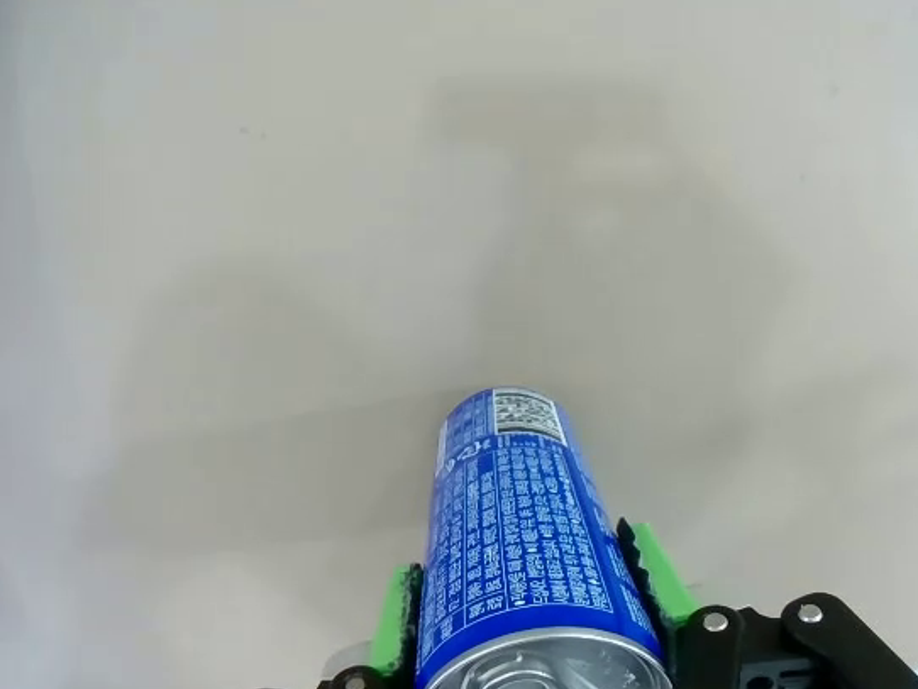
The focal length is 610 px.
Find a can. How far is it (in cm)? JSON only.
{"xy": [539, 683], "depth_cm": 9.8}
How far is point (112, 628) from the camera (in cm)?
25.1
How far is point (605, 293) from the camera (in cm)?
21.6
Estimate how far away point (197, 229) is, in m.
0.190
